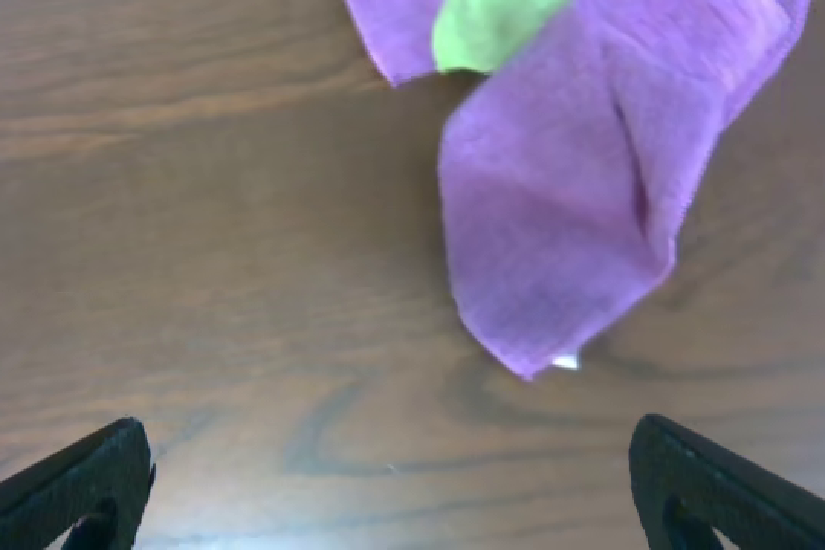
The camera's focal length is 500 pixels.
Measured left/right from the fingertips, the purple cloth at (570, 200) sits 11 cm to the right.
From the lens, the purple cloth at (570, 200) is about 28 cm away.
